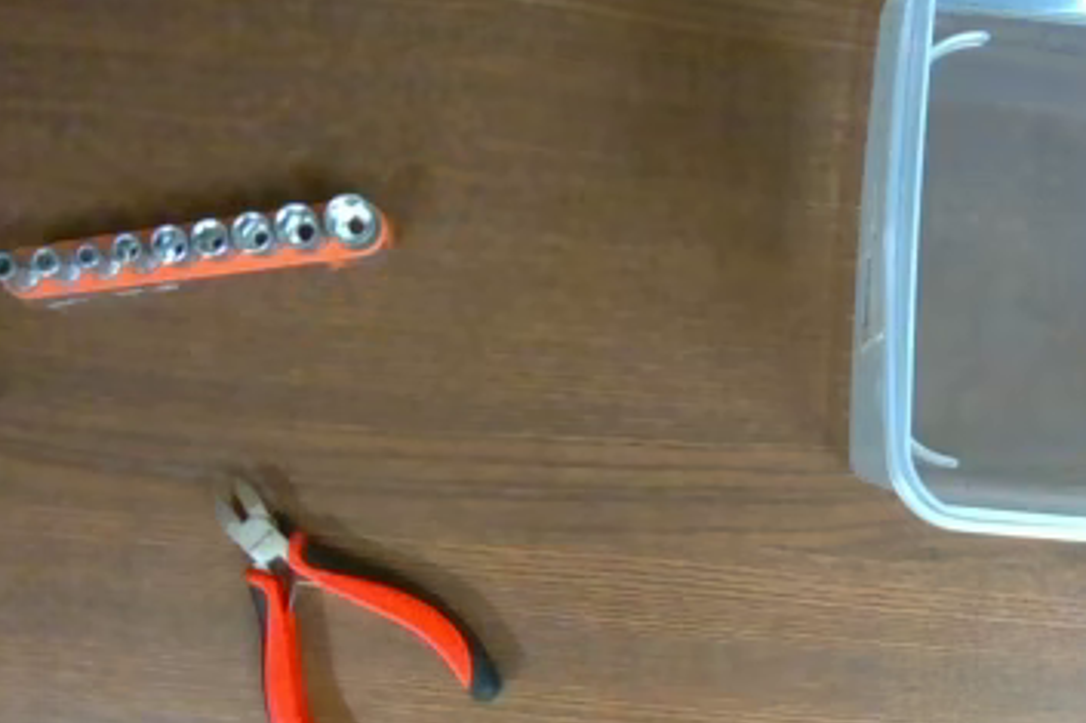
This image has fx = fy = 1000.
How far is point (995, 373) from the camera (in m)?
0.339
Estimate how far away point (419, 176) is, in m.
0.329
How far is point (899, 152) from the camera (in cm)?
24.0
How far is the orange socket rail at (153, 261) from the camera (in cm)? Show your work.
Physical span ≈ 12.2 cm
Opposite edges: (3, 286), (389, 222)
Span in the image = √((389 − 3)² + (286 − 222)²) = 391 px
Depth = focal length × physical span ÷ span in the image = 1000 × 12.2 ÷ 391 = 31.2 cm
